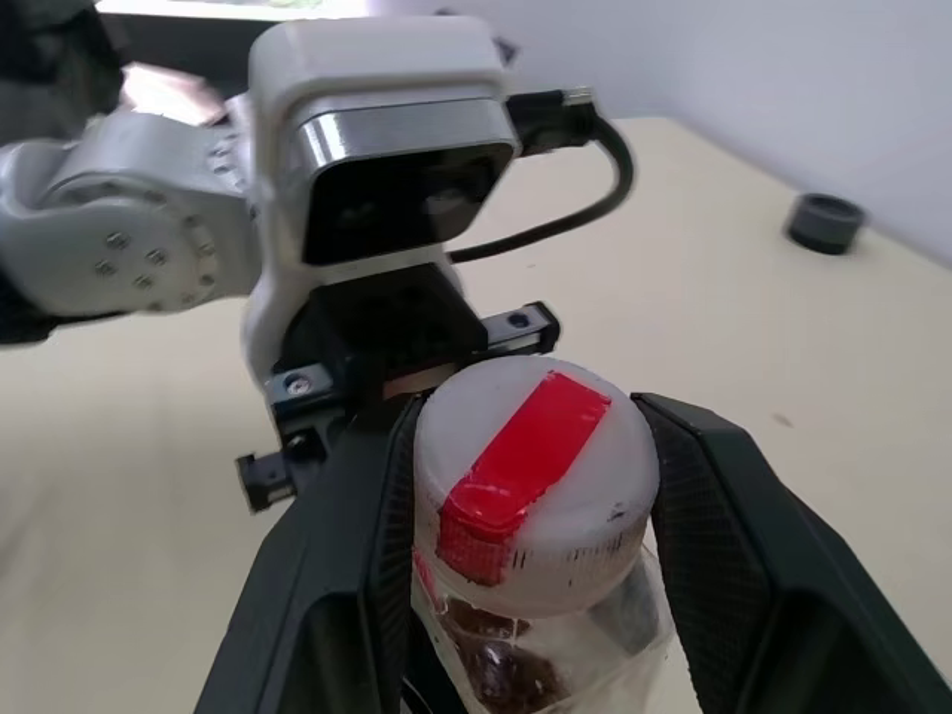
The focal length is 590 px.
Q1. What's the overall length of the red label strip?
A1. 1.4 inches

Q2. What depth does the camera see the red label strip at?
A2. 3.3 inches

